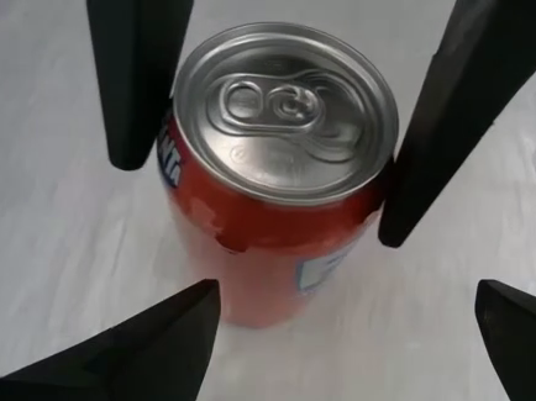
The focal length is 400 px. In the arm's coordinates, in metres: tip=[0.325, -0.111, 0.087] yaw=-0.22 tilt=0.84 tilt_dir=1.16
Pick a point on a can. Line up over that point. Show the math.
Can: pixel (282, 185)
Going straight down, the gripper lands at: (289, 353)
Error right in the image ~ -0.022 m
Error up in the image ~ 0.011 m
Image right, in the arm's axes = (cos(yaw), sin(yaw)) = (cos(-0.22), sin(-0.22)) = (0.976, -0.218)
Image up, in the arm's axes = (-sin(yaw), cos(yaw)) = (0.218, 0.976)
Move = error right * image right + error up * image up = -0.022 * (0.976, -0.218) + 0.011 * (0.218, 0.976) = (-0.019, 0.016) m
New position = tip + move = (0.325, -0.111) + (-0.019, 0.016) = (0.306, -0.095) m
Distance to move = sqrt((-0.019)**2 + 0.016**2) = 0.025 m
Lined up before moving (within 0.02 m)? 0.025 >= 0.02, so no
